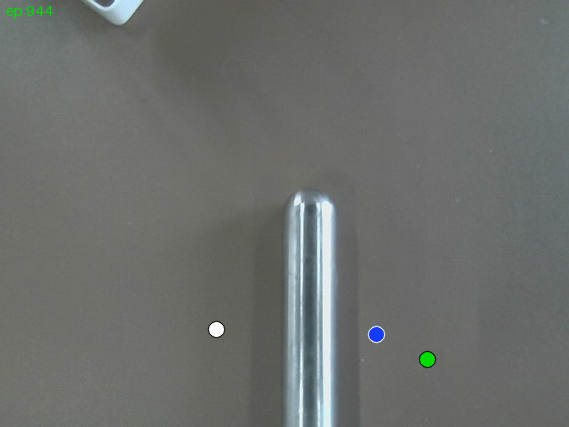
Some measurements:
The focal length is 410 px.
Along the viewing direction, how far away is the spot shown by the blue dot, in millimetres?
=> ~191 mm.
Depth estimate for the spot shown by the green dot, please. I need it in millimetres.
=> ~189 mm.
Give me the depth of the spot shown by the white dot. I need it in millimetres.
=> ~194 mm.
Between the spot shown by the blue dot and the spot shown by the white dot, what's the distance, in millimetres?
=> ~74 mm.
